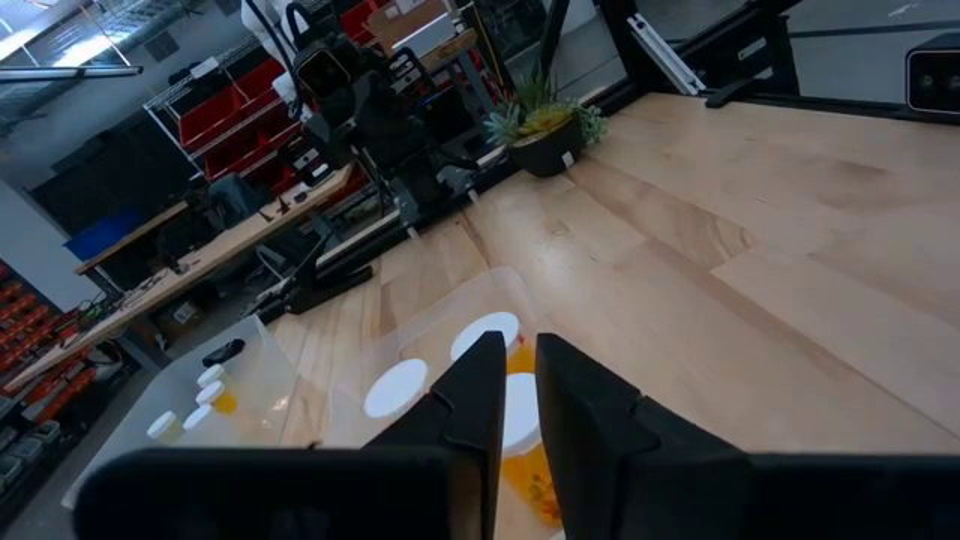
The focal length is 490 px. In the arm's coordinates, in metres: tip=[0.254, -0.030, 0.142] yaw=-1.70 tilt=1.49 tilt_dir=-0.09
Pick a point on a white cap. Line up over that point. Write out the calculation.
White cap: at (398, 389)
Where the gripper would land: below the image
Gap right in the image ~ -0.111 m
Gap up in the image ~ 0.143 m
Image right, in the arm's axes = (cos(yaw), sin(yaw)) = (cos(-1.70), sin(-1.70)) = (-0.129, -0.992)
Image up, in the arm's axes = (-sin(yaw), cos(yaw)) = (0.992, -0.129)
Move = gap right * image right + gap up * image up = -0.111 * (-0.129, -0.992) + 0.143 * (0.992, -0.129) = (0.156, 0.092) m
Target = tip + move = (0.254, -0.030) + (0.156, 0.092) = (0.410, 0.062) m
Distance to move = sqrt(0.156**2 + 0.092**2) = 0.181 m
Lined up to begin with (within 0.02 m)? 0.181 >= 0.02, so no
